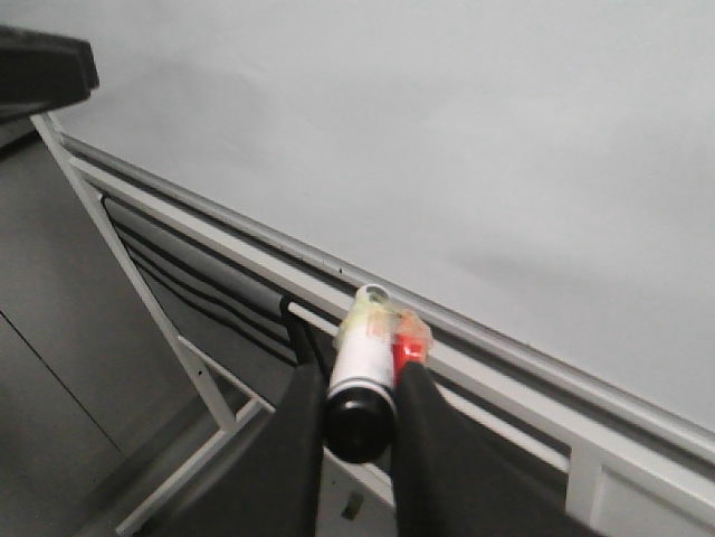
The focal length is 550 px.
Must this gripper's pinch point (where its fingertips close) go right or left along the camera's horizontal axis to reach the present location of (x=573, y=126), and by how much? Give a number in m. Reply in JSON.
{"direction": "right", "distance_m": 0.085}

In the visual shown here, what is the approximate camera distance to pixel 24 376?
0.986 meters

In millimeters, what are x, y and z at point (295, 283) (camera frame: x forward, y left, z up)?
(492, 60, -24)

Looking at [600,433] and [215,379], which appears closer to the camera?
[600,433]

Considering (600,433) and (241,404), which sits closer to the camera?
(600,433)

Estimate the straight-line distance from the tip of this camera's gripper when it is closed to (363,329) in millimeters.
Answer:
26

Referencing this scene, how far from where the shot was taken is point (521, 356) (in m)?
0.330

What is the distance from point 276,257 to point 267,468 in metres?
0.449

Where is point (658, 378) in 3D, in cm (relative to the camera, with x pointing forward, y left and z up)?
(27.1, -14.6, -6.0)

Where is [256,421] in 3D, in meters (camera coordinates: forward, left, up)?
(1.341, 0.258, -0.401)

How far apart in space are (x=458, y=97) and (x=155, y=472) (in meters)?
1.299

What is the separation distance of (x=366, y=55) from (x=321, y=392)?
21.6 centimetres

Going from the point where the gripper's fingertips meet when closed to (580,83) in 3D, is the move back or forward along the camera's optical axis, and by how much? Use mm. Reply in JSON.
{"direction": "forward", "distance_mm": 93}

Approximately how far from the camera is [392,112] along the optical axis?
0.286 meters

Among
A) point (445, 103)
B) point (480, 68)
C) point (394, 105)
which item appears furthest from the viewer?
point (394, 105)

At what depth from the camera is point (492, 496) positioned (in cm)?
6.8

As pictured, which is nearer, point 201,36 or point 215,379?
point 201,36

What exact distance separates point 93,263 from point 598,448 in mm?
901

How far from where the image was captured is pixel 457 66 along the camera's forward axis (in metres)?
0.243

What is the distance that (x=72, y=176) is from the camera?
78.6 cm

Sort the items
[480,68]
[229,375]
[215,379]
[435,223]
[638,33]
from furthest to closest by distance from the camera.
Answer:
[215,379] → [229,375] → [435,223] → [480,68] → [638,33]

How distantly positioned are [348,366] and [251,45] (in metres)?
0.272

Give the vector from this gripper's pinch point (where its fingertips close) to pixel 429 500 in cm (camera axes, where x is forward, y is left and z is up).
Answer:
(-4.9, -0.8, 0.2)

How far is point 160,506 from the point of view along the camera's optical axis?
1.217 m

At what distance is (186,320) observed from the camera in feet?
2.869

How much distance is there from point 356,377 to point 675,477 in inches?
11.19

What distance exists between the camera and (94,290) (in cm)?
100.3
